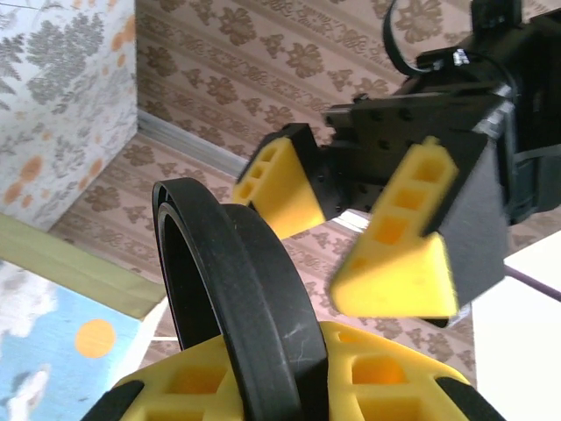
nearer item, the spot at (x=266, y=158) vs the spot at (x=82, y=386) = the spot at (x=266, y=158)
estimated depth of the spot at (x=495, y=245) = 11.6 centimetres
the spot at (x=370, y=367) depth from viewpoint = 7.1 centimetres
nearest to cam (the spot at (x=15, y=307)|the spot at (x=272, y=67)) = the spot at (x=15, y=307)
the spot at (x=401, y=244) z-depth = 10.1 centimetres
true distance the spot at (x=266, y=158) to the spot at (x=272, y=67) = 51.8 centimetres
